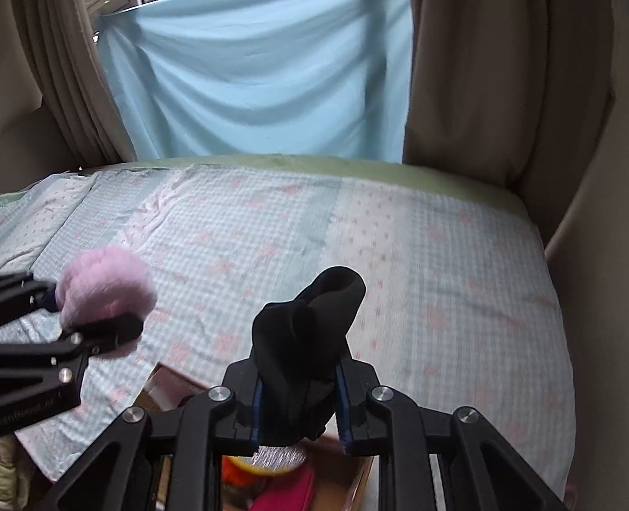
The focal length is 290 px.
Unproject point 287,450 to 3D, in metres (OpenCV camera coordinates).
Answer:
(-0.030, 0.239, 0.291)

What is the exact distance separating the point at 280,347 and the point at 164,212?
74.4cm

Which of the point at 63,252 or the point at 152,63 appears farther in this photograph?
the point at 152,63

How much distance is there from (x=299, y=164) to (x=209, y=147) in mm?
566

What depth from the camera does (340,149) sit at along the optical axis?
103.3cm

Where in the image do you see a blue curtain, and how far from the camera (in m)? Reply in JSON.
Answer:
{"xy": [260, 70], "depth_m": 0.843}

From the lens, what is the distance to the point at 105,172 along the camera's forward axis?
0.93 m

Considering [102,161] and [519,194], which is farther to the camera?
[102,161]

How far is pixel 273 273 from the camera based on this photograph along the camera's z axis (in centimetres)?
55.6

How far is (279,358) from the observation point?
0.330 feet

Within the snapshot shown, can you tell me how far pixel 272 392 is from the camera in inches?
3.67

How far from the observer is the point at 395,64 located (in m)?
0.75

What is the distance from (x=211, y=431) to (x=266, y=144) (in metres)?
1.14

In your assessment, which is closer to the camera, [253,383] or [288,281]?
[253,383]

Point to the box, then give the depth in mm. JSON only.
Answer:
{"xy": [330, 508], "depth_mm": 273}

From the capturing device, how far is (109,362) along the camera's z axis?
1.410ft

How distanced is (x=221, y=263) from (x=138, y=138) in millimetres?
1029

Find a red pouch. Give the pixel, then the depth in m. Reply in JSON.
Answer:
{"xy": [288, 494], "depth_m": 0.262}

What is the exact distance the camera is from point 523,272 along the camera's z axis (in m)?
0.50

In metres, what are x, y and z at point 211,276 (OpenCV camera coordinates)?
(-0.211, 0.042, 0.560)
